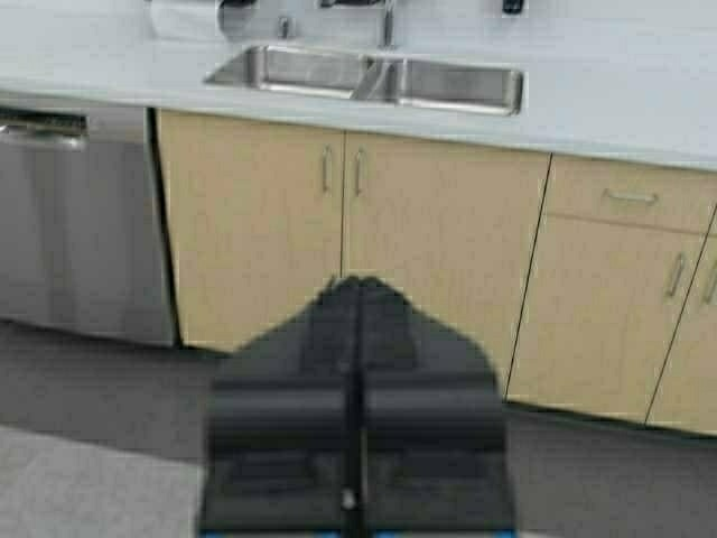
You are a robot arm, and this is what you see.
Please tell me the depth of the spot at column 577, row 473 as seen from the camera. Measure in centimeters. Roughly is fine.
approx. 167 centimeters

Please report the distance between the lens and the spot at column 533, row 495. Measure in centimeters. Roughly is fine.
approx. 161 centimeters

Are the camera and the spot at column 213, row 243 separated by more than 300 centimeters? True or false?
false

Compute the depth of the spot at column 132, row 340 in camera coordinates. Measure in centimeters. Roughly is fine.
approx. 191 centimeters

